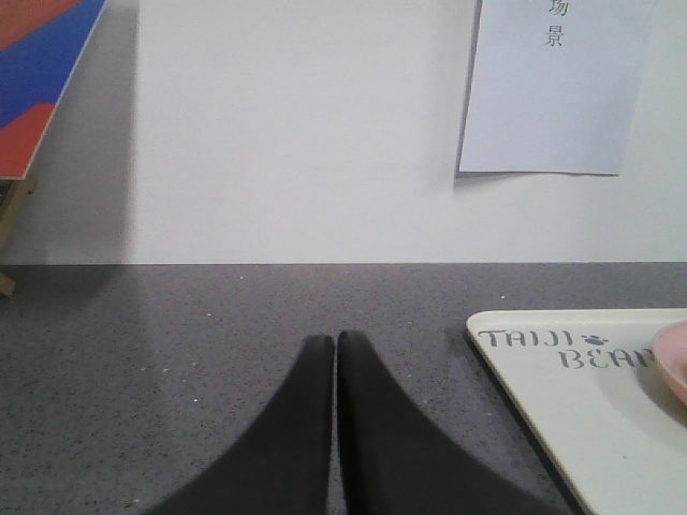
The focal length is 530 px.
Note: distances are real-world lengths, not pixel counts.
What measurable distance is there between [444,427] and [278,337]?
0.175m

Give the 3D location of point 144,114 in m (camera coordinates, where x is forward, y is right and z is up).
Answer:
(0.611, -0.219, 0.139)

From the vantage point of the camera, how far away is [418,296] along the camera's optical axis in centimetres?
55.6

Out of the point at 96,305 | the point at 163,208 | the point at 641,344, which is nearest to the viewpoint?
the point at 641,344

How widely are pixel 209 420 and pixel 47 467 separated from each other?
9.3 cm

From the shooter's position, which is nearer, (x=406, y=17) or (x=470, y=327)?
(x=470, y=327)

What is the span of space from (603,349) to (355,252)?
0.307m

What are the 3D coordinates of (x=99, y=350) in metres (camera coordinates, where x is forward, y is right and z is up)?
(0.439, -0.194, -0.095)

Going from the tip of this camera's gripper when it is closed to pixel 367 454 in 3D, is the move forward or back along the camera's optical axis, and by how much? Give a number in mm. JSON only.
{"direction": "back", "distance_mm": 48}

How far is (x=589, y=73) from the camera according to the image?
613 mm

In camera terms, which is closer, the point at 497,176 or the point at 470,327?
the point at 470,327

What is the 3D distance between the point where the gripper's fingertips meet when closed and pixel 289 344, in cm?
33.6

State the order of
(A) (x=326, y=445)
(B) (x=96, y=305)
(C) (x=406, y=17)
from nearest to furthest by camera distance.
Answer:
(A) (x=326, y=445) < (B) (x=96, y=305) < (C) (x=406, y=17)

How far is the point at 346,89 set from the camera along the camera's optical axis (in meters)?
0.615

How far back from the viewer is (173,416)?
34.9cm

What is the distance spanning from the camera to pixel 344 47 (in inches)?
23.68

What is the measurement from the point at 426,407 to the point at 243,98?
1.344 ft

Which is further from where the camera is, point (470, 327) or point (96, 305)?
point (96, 305)

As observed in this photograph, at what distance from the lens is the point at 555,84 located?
2.012 ft

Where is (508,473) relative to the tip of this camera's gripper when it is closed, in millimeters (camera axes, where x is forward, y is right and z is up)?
(176, 96, -102)

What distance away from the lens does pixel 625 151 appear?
643 millimetres

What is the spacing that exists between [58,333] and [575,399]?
425mm

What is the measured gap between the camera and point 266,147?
2.064 feet

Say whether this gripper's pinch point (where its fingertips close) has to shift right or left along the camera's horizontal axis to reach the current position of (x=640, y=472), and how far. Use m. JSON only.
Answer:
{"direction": "right", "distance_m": 0.169}

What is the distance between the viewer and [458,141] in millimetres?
634

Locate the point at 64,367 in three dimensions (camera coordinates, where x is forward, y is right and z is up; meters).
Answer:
(0.413, -0.209, -0.103)

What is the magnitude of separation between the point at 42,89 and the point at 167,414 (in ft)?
0.884
